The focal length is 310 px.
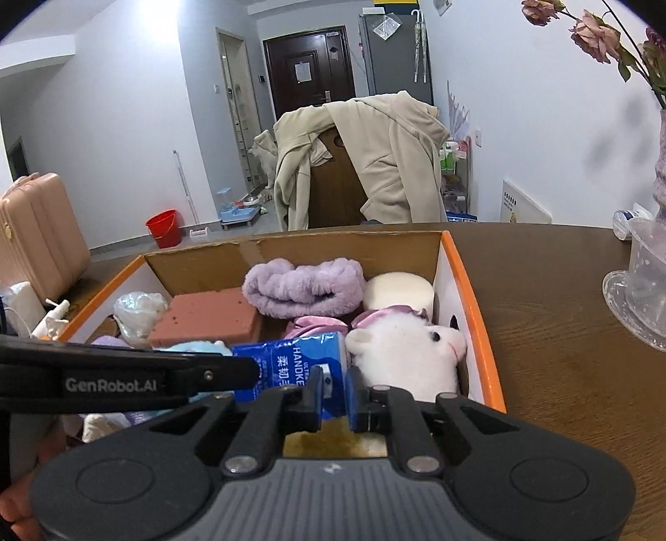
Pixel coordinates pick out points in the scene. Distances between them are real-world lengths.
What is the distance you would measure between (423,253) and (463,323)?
0.101 metres

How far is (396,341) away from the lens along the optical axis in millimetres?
150

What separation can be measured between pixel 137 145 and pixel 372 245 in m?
2.945

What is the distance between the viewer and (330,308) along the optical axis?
0.231 m

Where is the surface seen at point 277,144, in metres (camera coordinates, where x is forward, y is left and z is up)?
(0.870, 0.180, 0.488)

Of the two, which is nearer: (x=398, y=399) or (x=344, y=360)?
(x=398, y=399)

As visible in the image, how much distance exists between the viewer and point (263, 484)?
0.049 m

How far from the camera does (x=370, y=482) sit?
5.1 cm

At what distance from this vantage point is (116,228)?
8.731ft

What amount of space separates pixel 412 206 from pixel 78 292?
2.754 feet

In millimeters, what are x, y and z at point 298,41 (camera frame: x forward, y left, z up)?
(3110, 504, 3542)

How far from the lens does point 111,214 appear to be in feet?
8.401

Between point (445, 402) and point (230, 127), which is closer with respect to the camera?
point (445, 402)

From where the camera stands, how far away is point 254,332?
0.771 feet

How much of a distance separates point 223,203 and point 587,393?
9.605ft

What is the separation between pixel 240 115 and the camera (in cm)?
300.7

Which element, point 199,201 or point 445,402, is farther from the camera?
point 199,201

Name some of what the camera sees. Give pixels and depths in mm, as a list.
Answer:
- orange-rimmed cardboard box (470, 299): 166 mm
- white plush (408, 353): 144 mm
- brown table (561, 333): 219 mm
- chair (336, 184): 883 mm
- white foam round (399, 287): 249 mm
- blue tissue pack (291, 362): 161 mm
